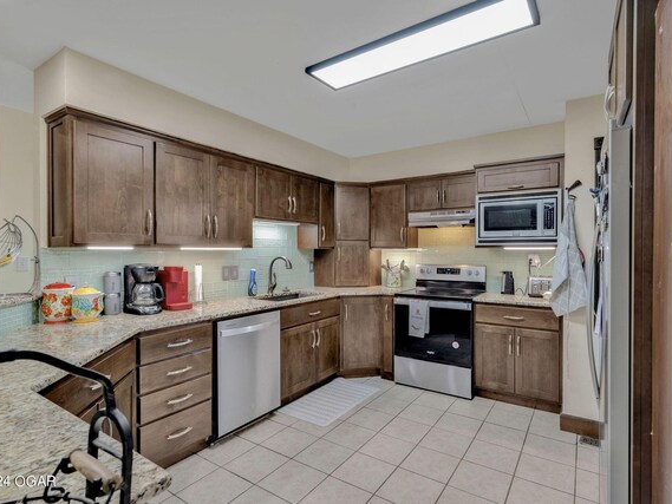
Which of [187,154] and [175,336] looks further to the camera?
[187,154]

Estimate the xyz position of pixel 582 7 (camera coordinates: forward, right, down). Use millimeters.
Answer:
(1782, 1257, -1243)

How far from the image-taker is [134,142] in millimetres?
2438

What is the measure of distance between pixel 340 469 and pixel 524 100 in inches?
122

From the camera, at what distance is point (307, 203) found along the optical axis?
3.85 m

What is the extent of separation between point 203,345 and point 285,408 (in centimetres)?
107

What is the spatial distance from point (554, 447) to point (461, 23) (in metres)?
2.81

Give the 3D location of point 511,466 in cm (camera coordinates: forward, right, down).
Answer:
(226, 113, 138)

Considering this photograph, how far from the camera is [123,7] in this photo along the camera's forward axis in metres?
1.85

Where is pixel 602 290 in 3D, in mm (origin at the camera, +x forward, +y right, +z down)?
(1299, 992, 144)

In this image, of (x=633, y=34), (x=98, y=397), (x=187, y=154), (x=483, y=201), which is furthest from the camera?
(x=483, y=201)

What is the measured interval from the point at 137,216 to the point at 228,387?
136 cm

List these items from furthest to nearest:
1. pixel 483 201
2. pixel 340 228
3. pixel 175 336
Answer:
pixel 340 228 > pixel 483 201 > pixel 175 336

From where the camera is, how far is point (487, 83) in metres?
2.60

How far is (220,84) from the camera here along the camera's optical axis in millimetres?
2677

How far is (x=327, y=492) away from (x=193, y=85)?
2.89 metres

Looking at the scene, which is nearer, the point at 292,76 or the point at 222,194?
the point at 292,76

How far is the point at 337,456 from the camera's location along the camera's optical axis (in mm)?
2405

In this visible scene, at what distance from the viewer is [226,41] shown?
2143 mm

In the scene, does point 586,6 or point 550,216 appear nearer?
point 586,6

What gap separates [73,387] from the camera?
1.56m

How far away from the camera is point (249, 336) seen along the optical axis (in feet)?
9.02

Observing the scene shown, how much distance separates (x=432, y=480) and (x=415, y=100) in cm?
273
